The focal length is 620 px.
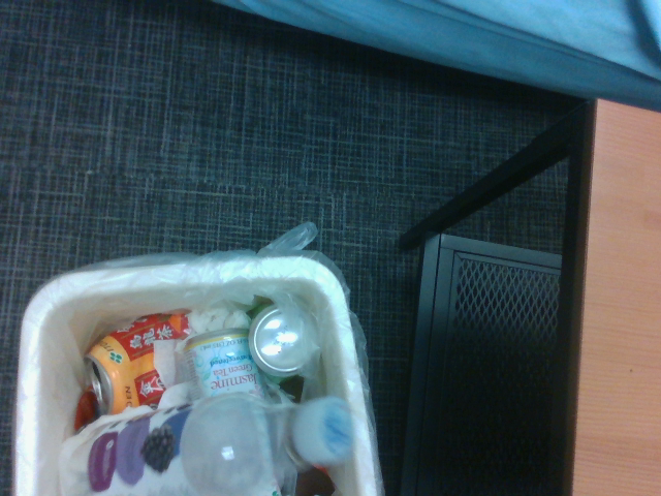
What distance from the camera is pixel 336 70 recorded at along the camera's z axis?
972 millimetres

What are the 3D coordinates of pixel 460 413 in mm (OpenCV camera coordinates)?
(168, 226, 828)

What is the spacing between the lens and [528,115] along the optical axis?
40.05 inches

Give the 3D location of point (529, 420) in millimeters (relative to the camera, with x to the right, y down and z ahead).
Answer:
(263, 238, 844)

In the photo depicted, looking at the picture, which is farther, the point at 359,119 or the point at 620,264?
the point at 359,119

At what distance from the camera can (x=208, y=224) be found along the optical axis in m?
0.90

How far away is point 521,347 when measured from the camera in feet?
2.81

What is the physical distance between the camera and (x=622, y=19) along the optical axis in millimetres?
704

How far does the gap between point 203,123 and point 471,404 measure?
1.791 ft

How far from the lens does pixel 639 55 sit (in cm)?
74.3

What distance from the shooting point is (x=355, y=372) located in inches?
19.13

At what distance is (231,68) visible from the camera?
3.093 feet

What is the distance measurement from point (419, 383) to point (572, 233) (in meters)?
0.44

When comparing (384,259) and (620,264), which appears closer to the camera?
(620,264)

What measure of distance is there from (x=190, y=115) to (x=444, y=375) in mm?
516

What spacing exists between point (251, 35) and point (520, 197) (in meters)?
0.49

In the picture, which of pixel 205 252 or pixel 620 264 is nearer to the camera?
pixel 620 264

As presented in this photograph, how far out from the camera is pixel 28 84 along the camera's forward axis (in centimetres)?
88.9

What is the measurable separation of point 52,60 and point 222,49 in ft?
0.79

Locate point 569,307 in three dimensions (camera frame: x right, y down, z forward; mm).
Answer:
(159, 44, 421)

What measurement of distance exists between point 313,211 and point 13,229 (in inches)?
16.18
